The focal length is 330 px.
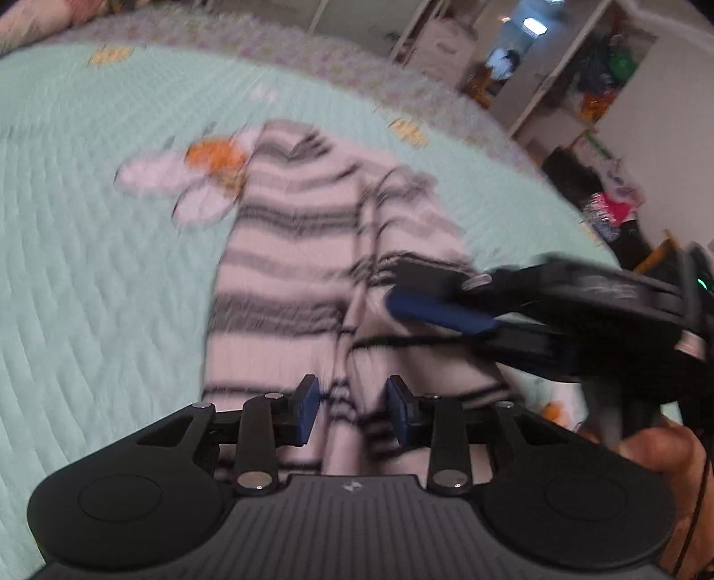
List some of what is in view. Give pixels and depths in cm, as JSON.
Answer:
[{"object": "striped sweater", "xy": [289, 250], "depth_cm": 20.1}, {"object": "bed", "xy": [79, 250], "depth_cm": 15.8}]

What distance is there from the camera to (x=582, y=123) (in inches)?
65.33

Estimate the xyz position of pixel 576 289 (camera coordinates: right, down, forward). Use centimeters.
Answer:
(8.8, -0.5, 10.9)

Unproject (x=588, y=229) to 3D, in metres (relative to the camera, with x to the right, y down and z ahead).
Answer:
(0.630, -0.193, 0.703)

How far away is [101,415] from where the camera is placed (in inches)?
4.65

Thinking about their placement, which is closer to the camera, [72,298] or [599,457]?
[599,457]

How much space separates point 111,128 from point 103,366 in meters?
0.26

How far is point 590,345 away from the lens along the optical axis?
143 mm

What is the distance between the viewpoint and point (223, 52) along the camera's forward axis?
1.592 feet

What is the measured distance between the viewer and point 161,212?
0.670ft

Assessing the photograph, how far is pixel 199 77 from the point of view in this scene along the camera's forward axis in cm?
37.0

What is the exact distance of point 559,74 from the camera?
5.204 ft

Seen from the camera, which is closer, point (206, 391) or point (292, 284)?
point (206, 391)

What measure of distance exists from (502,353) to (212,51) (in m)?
0.69

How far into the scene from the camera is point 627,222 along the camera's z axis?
126.7 cm

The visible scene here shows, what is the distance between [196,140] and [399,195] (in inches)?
8.02

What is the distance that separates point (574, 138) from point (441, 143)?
2.00 metres

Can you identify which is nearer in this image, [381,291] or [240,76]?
[381,291]
